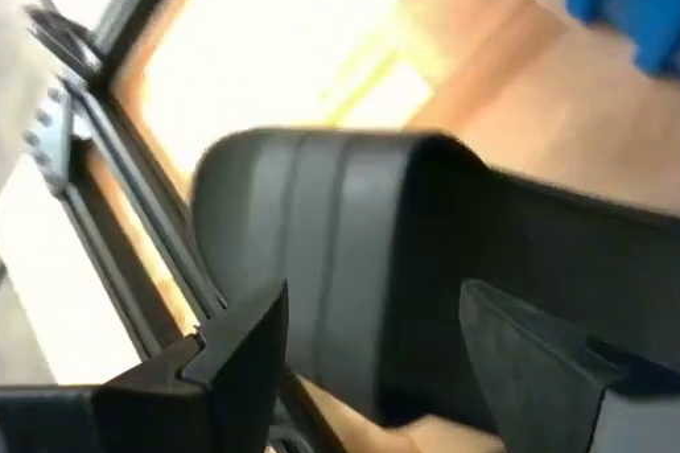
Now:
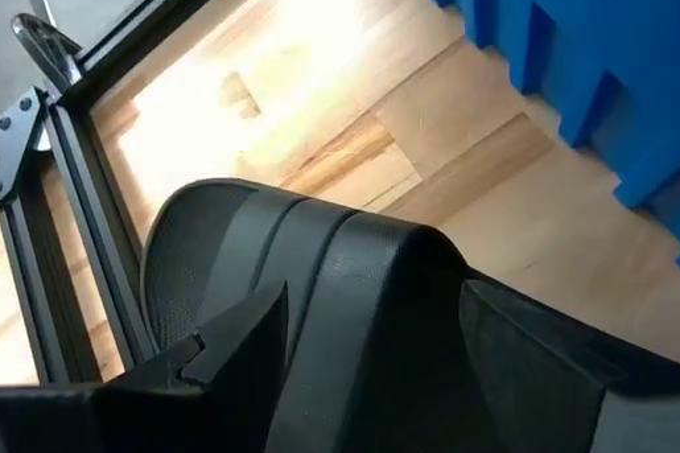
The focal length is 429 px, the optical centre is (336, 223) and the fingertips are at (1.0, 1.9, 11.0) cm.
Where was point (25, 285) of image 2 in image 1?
[100, 263]
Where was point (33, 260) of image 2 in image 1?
[100, 240]
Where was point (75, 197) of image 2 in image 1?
[121, 175]
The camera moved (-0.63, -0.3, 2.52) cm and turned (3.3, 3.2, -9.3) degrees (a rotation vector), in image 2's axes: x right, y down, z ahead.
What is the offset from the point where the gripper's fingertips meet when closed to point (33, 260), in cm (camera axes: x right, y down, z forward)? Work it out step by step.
Match in image 1: (100, 240)
Lens distortion: too large to triangulate
Depth ~ 25.7 cm
Right of the camera ~ -18.4 cm
Down from the camera ~ 2.3 cm
From the fingertips = (right, down, depth) - fingertips = (-18.4, 2.3, 25.7) - (1.0, 1.9, 11.0) = (-19.4, 0.4, 14.7) cm
Between the fingers? no
